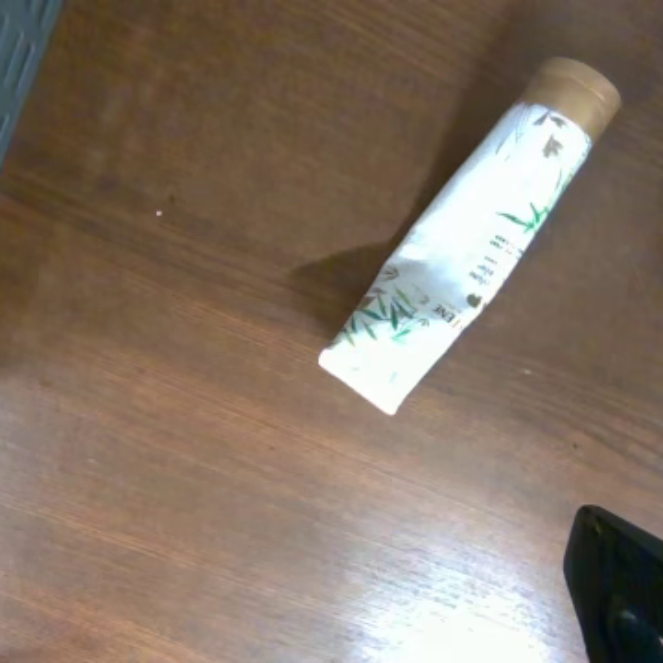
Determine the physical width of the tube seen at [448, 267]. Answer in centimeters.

5.9

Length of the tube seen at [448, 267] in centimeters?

20.7

